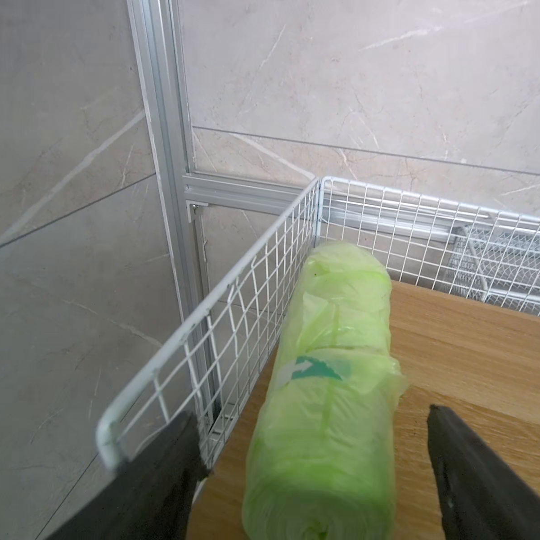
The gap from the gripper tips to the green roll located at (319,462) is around 0.016 m.
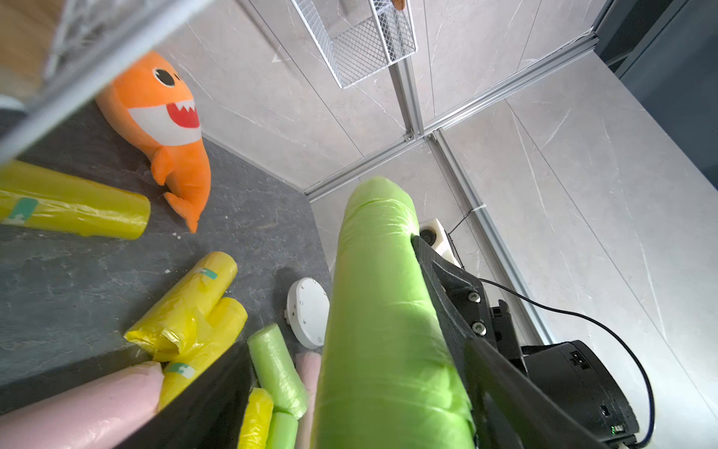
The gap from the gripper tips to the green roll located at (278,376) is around 0.356 m.
